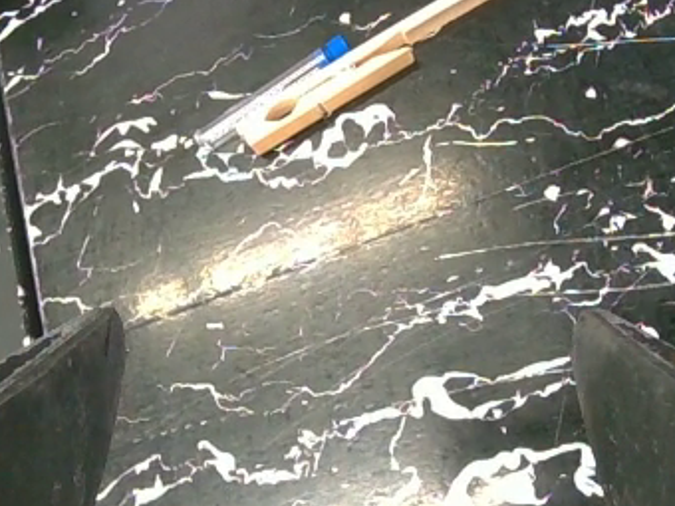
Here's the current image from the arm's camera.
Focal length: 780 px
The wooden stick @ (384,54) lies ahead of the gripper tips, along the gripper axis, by 22 cm.
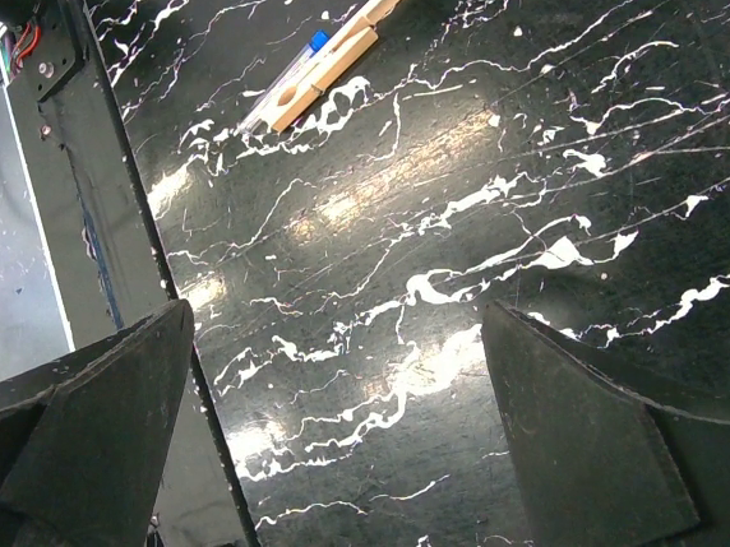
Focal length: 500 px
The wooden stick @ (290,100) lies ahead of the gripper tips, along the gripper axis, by 20 cm.
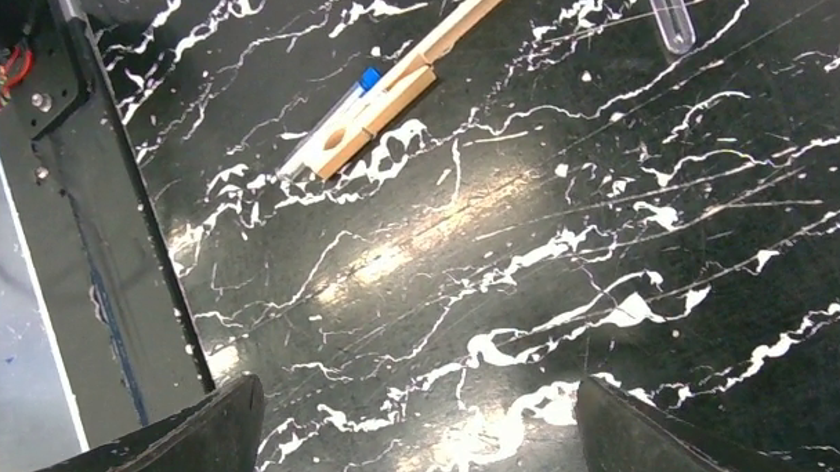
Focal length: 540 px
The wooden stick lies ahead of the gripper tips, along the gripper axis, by 21 cm.
